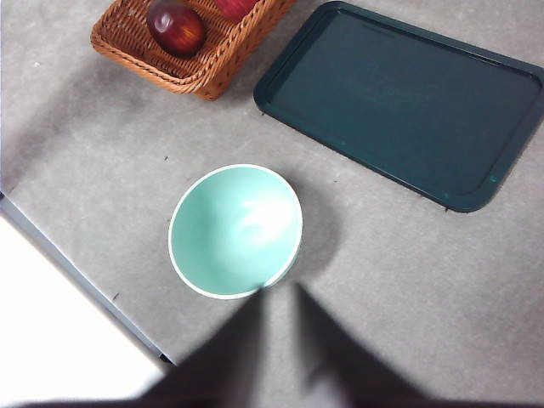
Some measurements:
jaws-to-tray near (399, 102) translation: 12.2 centimeters to the right, 2.6 centimeters up and 29.5 centimeters forward
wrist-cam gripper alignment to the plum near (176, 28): 11.7 centimeters to the left and 9.9 centimeters up
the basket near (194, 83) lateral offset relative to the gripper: 8.6 centimeters to the left
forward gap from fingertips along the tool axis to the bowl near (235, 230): 24.1 centimeters
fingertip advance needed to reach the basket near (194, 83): 30.2 centimeters
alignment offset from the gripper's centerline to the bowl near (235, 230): 4.3 centimeters to the left and 9.1 centimeters down
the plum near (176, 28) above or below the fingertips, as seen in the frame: above
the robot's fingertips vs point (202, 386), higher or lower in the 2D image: higher
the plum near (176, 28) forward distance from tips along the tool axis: 37.8 centimeters
